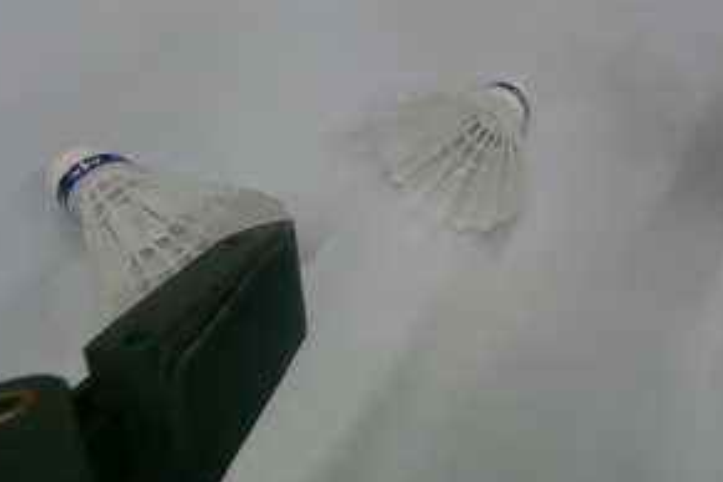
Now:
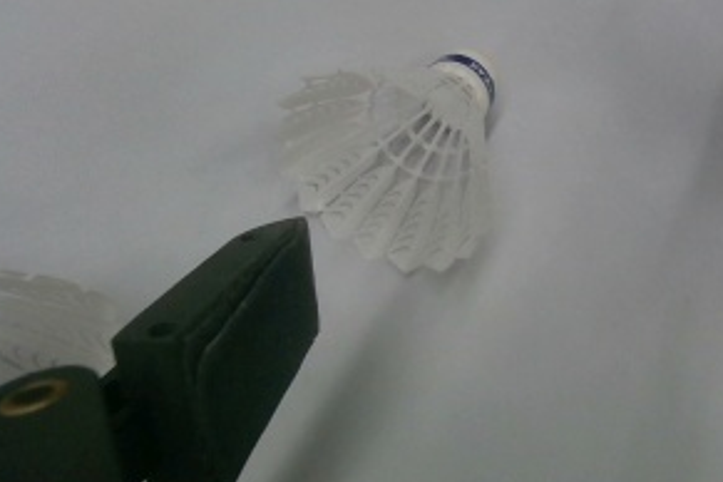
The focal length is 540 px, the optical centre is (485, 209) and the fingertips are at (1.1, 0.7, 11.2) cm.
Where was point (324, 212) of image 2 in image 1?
[405, 184]
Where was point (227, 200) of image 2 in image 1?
[341, 169]
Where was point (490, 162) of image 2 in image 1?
[523, 159]
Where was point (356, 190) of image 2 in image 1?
[427, 171]
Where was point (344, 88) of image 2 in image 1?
[431, 100]
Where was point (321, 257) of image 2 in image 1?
[401, 215]
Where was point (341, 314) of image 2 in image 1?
[411, 255]
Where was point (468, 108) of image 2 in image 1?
[513, 121]
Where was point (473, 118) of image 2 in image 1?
[515, 128]
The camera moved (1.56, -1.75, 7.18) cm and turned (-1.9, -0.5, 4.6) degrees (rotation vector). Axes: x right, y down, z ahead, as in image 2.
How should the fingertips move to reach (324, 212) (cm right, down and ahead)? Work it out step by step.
Same point in image 1: (405, 184)
Lens distortion: small
With the camera's turn undone = (405, 184) rotated by (1.9, 0.5, -4.6) degrees = (407, 172)
Disparity in x = 407 - 324 = 83 px
Pixels from centre = 407 - 485 = -78 px
Depth = (focal length * move right - pixels from centre * move ahead) / disparity = (540 * 1.56 - (-78) * 7.18) / 83 = (842.4 - (-560.04)) / 83 = 1402.44 / 83 = 16.9 cm
Right of the camera = (x - centre x) * depth / focal length = (324 - 485) * 16.9 / 540 = -5.0 cm
Down from the camera = (y - centre y) * depth / focal length = (212 - 209) * 16.9 / 540 = 0.1 cm
From the fingertips = (right, down, depth) - fingertips = (-5.0, 0.1, 16.9) - (1.1, 0.7, 11.2) = (-6.1, -0.6, 5.7) cm
Would closing now pinch that exact spot? no
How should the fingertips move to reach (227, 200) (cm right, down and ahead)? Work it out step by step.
Same point in image 1: (341, 169)
Lens distortion: small
With the camera's turn undone = (341, 169) rotated by (1.9, 0.5, -4.6) degrees = (342, 163)
Disparity in x = 342 - 227 = 115 px
Pixels from centre = 342 - 485 = -143 px
Depth = (focal length * move right - pixels from centre * move ahead) / disparity = (540 * 1.56 - (-143) * 7.18) / 115 = (842.4 - (-1026.74)) / 115 = 1869.14 / 115 = 16.3 cm
Right of the camera = (x - centre x) * depth / focal length = (227 - 485) * 16.3 / 540 = -7.8 cm
Down from the camera = (y - centre y) * depth / focal length = (200 - 209) * 16.3 / 540 = -0.3 cm
From the fingertips = (right, down, depth) - fingertips = (-7.8, -0.3, 16.3) - (1.1, 0.7, 11.2) = (-8.9, -1.0, 5.1) cm
Would closing now pinch that exact spot? no
